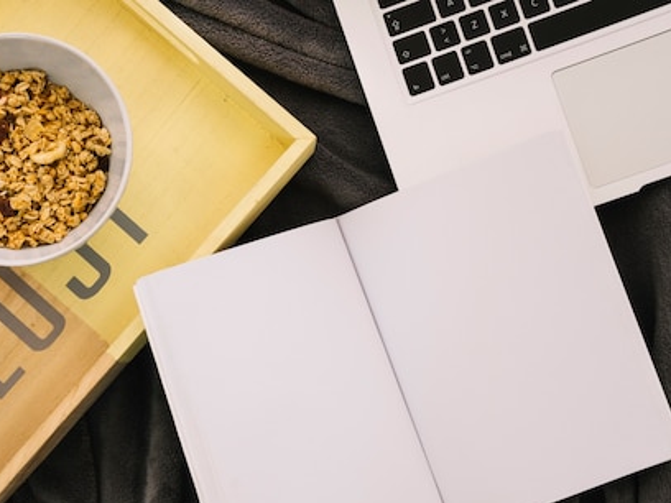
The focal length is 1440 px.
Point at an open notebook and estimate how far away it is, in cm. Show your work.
Pixel: (403, 377)
Endpoints: (186, 456), (620, 288)
Apparent span = √((620 − 186)² + (456 − 288)²) = 465 px
Actual span ≈ 27.9 cm
Distance from the camera = focal length × actual span / apparent span = 1440 × 27.9 / 465 = 86.4 cm
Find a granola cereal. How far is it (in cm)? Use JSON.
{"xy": [15, 158], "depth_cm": 82.1}
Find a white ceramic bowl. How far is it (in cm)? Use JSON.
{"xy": [9, 59], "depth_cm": 81.3}
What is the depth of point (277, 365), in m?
0.847
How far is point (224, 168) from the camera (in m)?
0.852
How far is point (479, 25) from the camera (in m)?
0.878
